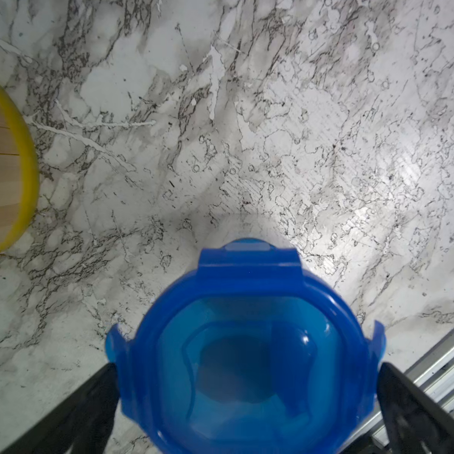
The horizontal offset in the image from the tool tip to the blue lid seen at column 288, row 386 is 0.7 in right.
